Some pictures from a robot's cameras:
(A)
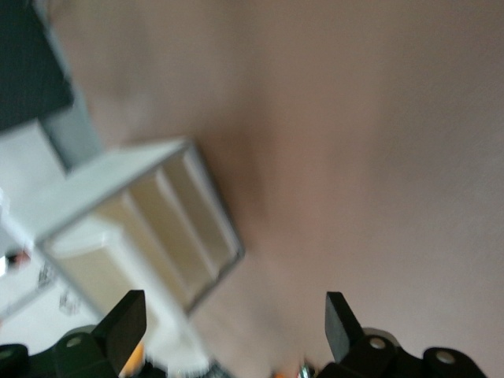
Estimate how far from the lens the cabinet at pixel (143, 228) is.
49.6 cm.
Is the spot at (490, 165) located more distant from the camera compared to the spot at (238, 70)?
No.
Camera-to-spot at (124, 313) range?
12.6 cm.
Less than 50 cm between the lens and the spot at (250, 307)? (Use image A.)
No.
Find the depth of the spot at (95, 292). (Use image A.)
46.0 cm.
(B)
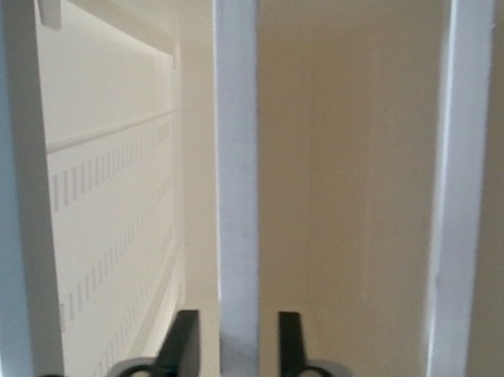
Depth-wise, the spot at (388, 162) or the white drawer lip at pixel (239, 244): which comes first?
The white drawer lip at pixel (239, 244).
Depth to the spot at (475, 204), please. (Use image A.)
30.0 cm.
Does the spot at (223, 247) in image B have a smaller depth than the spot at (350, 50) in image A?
Yes.
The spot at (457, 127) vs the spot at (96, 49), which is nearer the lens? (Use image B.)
The spot at (457, 127).
